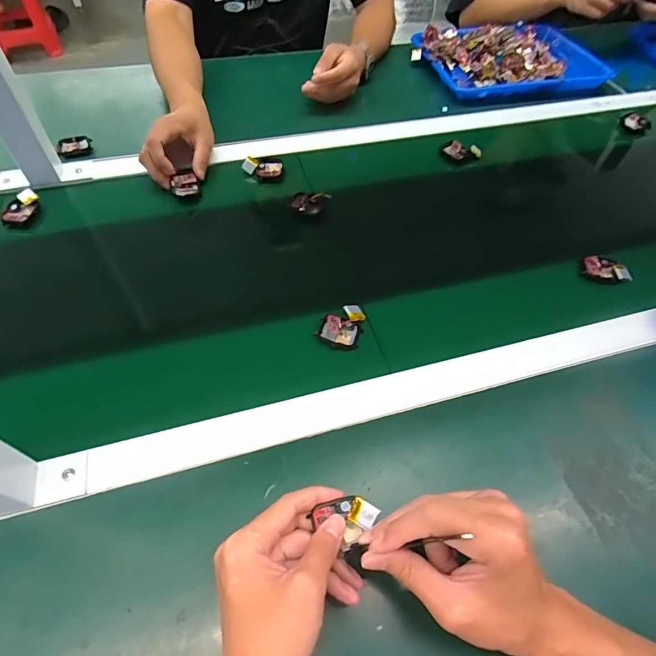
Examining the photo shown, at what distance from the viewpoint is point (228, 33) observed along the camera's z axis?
2.811ft

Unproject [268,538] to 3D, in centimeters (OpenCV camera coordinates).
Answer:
(-4.0, 14.4, 29.1)

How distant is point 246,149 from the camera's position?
61.7cm

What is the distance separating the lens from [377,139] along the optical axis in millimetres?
647

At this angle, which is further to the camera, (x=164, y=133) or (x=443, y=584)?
(x=164, y=133)

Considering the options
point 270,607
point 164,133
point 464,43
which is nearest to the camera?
point 270,607

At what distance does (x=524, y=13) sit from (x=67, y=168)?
3.035 feet

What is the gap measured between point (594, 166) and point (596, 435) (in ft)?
6.924

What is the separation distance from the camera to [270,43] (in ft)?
2.909

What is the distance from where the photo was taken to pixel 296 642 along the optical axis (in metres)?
0.253

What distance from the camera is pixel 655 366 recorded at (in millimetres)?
447

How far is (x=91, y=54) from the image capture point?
2196 mm

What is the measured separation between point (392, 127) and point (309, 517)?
1.945 feet

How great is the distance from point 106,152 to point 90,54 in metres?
2.133

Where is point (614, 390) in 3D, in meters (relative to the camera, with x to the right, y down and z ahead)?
(0.287, 0.062, 0.426)

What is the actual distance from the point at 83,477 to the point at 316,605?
23.2cm

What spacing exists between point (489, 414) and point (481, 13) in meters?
0.955

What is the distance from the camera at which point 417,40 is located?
0.830m

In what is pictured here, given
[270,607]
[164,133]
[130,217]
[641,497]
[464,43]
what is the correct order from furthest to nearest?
[464,43]
[130,217]
[164,133]
[641,497]
[270,607]

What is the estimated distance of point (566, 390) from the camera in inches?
16.54

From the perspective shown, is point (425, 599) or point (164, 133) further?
point (164, 133)

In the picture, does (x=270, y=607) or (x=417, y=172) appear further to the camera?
(x=417, y=172)

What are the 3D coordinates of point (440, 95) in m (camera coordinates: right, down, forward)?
(0.201, -0.415, 0.760)
